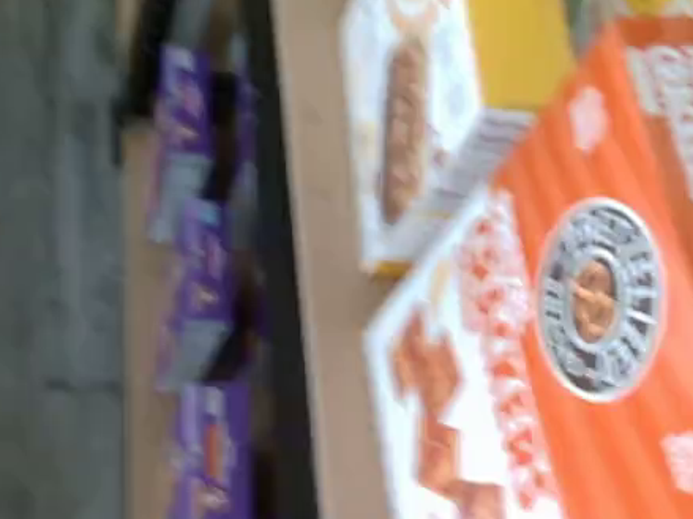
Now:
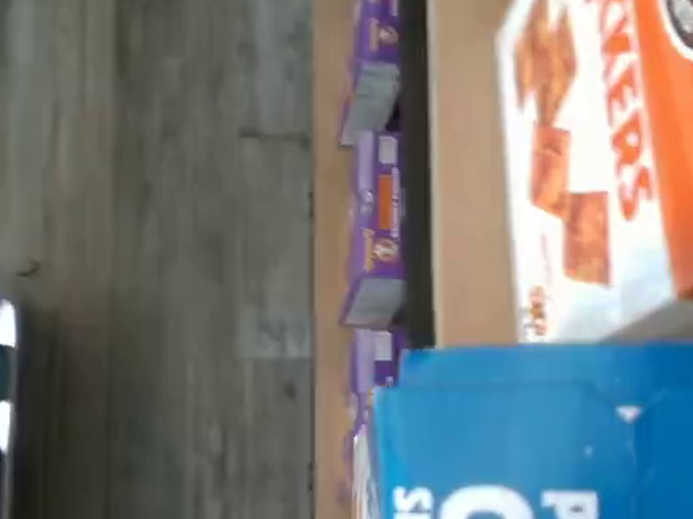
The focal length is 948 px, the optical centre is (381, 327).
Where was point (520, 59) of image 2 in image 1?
[396, 361]
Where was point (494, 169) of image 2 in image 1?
[374, 450]
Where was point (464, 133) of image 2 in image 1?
[346, 419]
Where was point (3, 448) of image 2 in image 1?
out of view
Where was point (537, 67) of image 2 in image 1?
[417, 371]
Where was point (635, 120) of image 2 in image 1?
[527, 432]
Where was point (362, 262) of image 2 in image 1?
[189, 512]
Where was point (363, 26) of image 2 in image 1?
[185, 288]
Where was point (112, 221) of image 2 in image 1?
out of view
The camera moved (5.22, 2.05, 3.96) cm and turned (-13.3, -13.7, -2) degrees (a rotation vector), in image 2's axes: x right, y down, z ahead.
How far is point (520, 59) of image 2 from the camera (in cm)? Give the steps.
Match in image 1: (396, 361)
Lens distortion: small
With the camera's turn undone = (396, 361) rotated by (13.3, 13.7, 2) degrees = (634, 140)
Parallax in x = 634 - 520 = 114 px
Pixels from centre = 634 - 381 = 253 px
Depth = (focal length * move right - pixels from centre * move ahead) / parallax = (948 * 5.22 - 253 * 3.96) / 114 = (4948.56 - 1001.88) / 114 = 3946.68 / 114 = 34.6 cm
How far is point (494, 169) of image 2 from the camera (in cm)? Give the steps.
Match in image 1: (374, 450)
Lens distortion: small
With the camera's turn undone = (374, 450) rotated by (13.3, 13.7, 2) degrees = (605, 232)
Parallax in x = 605 - 494 = 111 px
Pixels from centre = 605 - 381 = 224 px
Depth = (focal length * move right - pixels from centre * move ahead) / parallax = (948 * 5.22 - 224 * 3.96) / 111 = (4948.56 - 887.04) / 111 = 4061.52 / 111 = 36.6 cm
